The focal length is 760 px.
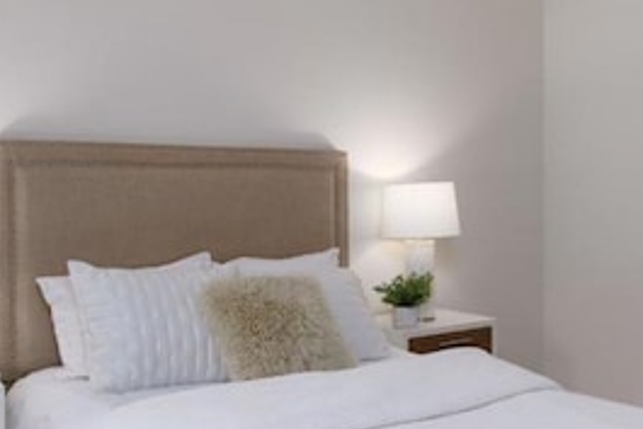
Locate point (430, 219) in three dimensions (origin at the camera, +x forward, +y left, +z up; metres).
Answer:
(3.59, -0.50, -0.02)

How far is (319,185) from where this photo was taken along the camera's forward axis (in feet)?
11.4

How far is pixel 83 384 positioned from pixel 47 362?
0.37 meters

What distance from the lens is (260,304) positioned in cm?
252

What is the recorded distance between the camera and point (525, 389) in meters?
2.27

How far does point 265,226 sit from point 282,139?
17.4 inches

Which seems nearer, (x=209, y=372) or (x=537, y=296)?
(x=209, y=372)

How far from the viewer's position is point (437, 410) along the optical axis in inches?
80.5

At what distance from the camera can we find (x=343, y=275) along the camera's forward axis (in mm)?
3042

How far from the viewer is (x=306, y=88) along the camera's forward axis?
355 cm

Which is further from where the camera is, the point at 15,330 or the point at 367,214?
the point at 367,214

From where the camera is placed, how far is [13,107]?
109 inches

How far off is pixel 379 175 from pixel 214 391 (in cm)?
197

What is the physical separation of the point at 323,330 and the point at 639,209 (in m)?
2.17

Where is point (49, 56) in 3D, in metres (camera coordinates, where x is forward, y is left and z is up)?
(2.83, 1.05, 0.61)

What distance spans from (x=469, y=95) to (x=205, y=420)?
283 centimetres

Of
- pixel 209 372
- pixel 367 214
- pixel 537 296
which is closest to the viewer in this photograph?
pixel 209 372

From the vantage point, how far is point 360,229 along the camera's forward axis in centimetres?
377

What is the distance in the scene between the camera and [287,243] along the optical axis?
11.0 ft

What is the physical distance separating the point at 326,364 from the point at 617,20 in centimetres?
268

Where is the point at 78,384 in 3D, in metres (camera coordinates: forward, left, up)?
(2.46, 0.80, -0.56)

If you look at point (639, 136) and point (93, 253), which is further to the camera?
point (639, 136)

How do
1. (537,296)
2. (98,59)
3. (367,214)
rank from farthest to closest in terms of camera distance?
(537,296), (367,214), (98,59)
